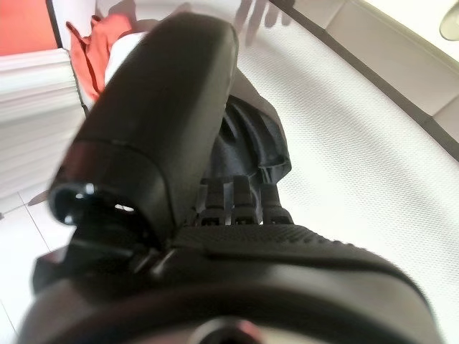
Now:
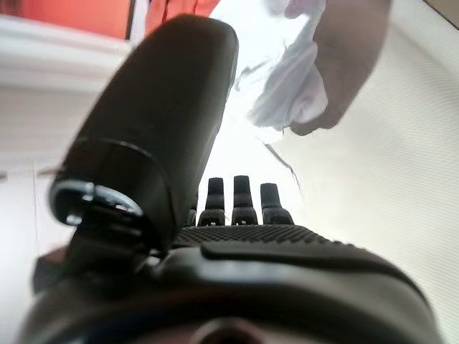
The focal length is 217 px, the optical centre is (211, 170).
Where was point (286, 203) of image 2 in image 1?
hidden
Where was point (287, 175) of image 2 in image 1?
hidden
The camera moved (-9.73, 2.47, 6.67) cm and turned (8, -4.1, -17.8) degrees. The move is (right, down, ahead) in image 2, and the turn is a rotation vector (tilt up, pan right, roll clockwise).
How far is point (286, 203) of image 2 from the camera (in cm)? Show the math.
Match in image 1: hidden, so can't triangulate
Depth ~ 30.4 cm
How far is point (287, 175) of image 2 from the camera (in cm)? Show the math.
Match in image 1: hidden, so can't triangulate
Depth ~ 30.4 cm
